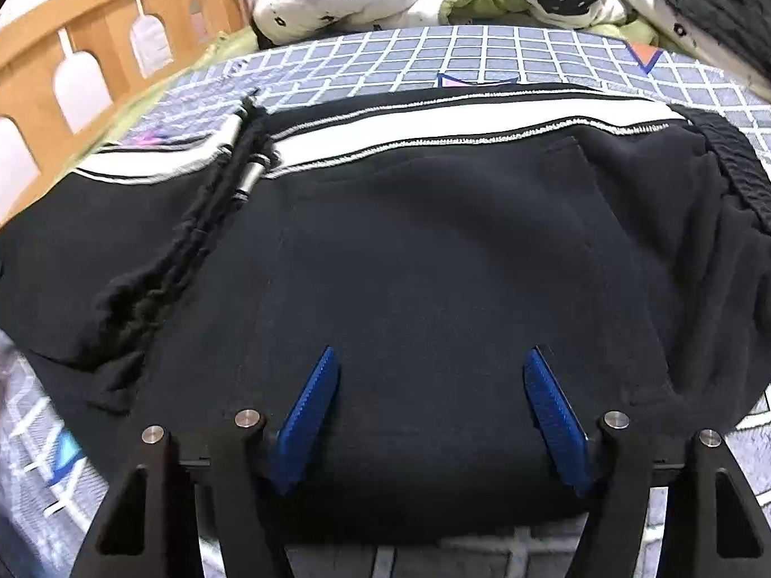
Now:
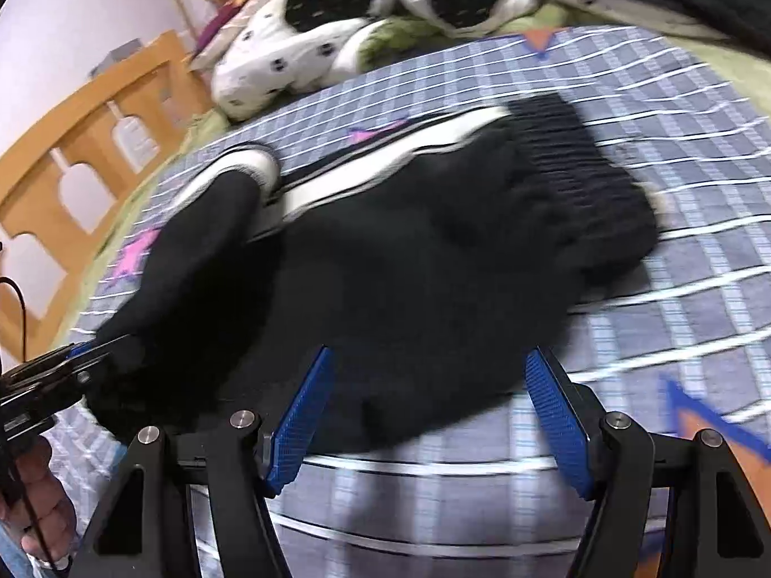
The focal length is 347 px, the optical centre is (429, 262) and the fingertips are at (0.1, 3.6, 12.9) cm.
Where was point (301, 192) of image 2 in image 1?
[391, 121]
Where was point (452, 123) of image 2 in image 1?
[612, 103]
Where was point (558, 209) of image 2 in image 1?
out of view
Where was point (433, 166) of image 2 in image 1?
[594, 143]
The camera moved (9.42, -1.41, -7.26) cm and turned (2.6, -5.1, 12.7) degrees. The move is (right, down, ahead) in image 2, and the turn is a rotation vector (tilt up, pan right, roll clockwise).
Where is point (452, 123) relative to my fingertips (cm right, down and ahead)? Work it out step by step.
In image 1: (612, 103)
Lens distortion: too large to triangulate
Depth ≈ 24.5 cm
Right of the camera ≈ 1.7 cm
Down from the camera ≈ -10.4 cm
From the fingertips = (right, down, depth) - fingertips = (1.7, -10.4, 24.5) - (0.1, 3.6, 12.9) = (1.6, -14.0, 11.6) cm
Between the fingers? no
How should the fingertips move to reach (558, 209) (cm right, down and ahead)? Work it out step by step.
In image 1: out of view, so can't triangulate
Depth ≈ 15.4 cm
Right of the camera ≈ 6.1 cm
Down from the camera ≈ -2.5 cm
From the fingertips = (right, down, depth) - fingertips = (6.1, -2.5, 15.4) - (0.1, 3.6, 12.9) = (6.0, -6.1, 2.5) cm
Between the fingers? no
